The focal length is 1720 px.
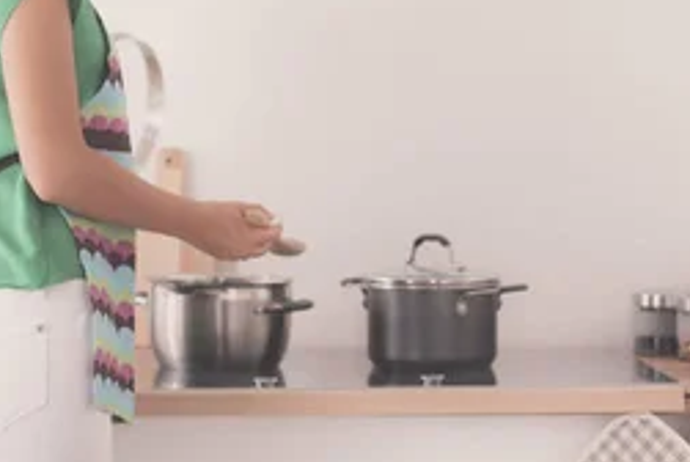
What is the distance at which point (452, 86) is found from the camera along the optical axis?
9.99 feet

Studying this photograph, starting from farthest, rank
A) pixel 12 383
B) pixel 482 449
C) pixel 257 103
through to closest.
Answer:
pixel 257 103
pixel 482 449
pixel 12 383

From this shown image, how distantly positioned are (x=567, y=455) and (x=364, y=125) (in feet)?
2.54

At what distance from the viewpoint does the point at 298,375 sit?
2683 millimetres

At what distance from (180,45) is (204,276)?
558mm

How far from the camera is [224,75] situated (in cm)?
304

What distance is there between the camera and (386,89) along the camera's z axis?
3.05m

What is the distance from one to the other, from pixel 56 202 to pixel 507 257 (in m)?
1.32

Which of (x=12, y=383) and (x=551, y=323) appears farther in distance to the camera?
(x=551, y=323)

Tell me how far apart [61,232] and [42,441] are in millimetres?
241

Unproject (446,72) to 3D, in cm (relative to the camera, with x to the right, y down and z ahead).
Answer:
(18, -28, 304)

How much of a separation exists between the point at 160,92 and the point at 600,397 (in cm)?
96

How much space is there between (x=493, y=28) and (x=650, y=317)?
0.58m

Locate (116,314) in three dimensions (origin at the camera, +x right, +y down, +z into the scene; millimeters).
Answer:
(-263, 97, 1987)

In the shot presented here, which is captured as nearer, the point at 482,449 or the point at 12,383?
the point at 12,383

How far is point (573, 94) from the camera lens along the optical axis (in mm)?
3053

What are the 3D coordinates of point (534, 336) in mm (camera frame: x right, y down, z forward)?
(338, 188, 3074)

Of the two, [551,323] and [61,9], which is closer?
[61,9]

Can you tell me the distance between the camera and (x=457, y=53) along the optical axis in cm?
304

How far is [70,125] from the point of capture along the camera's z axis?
186 cm

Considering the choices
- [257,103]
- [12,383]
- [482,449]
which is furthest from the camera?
[257,103]

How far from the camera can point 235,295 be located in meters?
2.59

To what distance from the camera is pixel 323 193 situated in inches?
120
